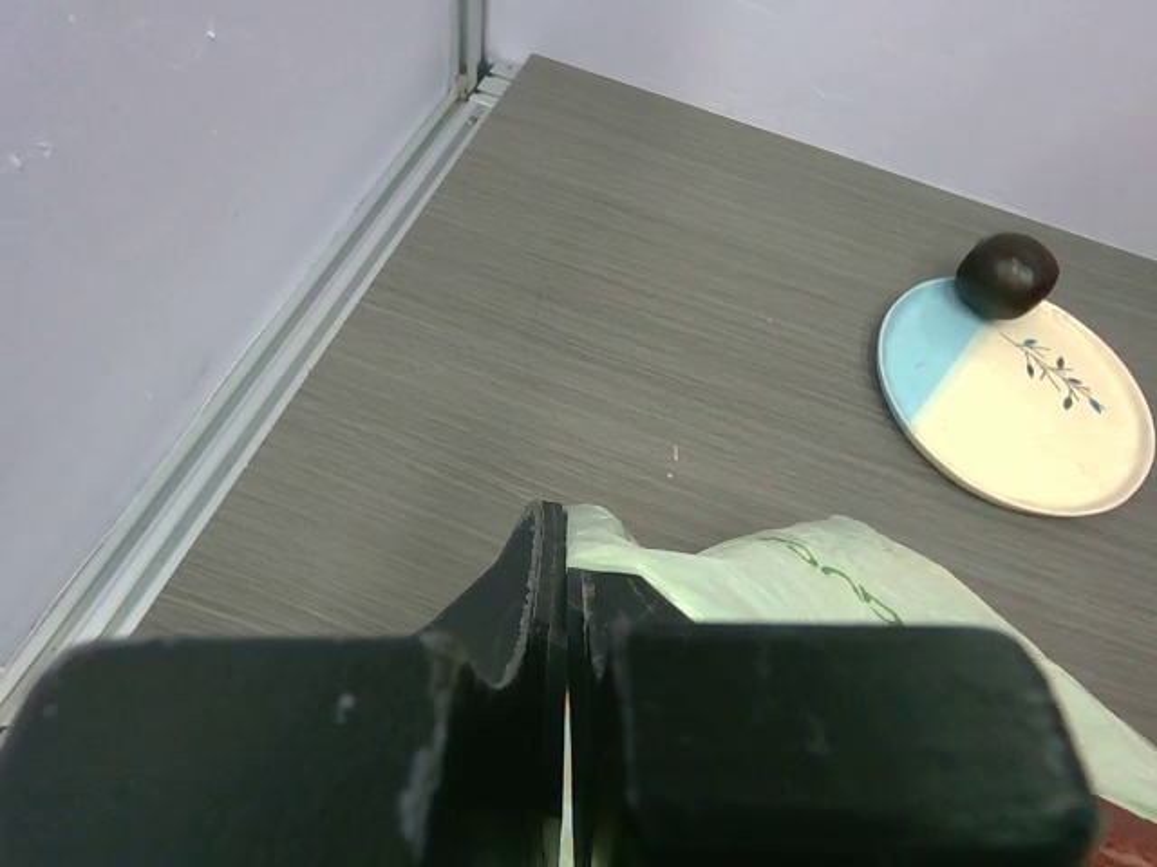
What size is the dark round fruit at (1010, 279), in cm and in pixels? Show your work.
Physical size ≈ 6.0 cm
Endpoints: (976, 245), (1035, 304)
Size in pixels = sqrt((1035 - 976)^2 + (304 - 245)^2) = 83 px
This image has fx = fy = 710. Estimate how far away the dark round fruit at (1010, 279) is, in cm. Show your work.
Distance = focal length * physical size / size in pixels = 710 * 6.0 / 83 = 51.3 cm
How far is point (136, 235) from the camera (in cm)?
37.8
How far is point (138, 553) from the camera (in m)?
0.408
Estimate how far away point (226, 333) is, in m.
0.487
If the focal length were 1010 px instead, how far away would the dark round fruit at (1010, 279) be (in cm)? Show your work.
Distance = focal length * physical size / size in pixels = 1010 * 6.0 / 83 = 73.0 cm
